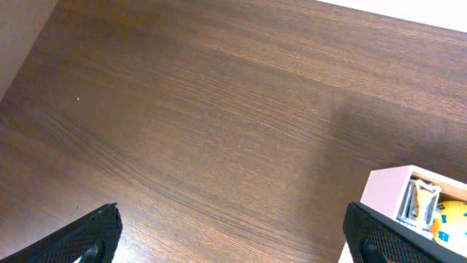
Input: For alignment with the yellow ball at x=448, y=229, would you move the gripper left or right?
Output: right
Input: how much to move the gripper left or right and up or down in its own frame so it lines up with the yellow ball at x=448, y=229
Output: right by 246 mm and down by 147 mm
